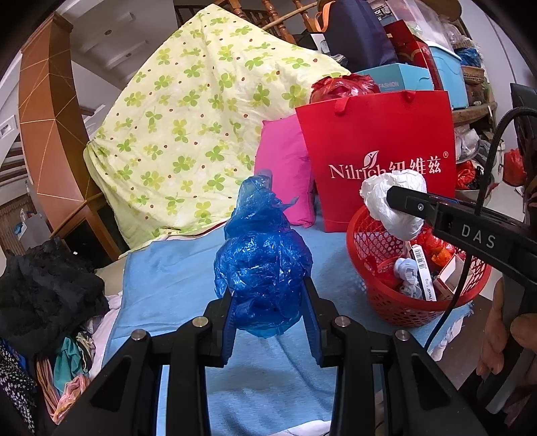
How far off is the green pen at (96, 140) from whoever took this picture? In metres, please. Not visible
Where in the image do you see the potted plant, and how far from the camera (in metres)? Potted plant not found
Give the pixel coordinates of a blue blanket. (174, 275)
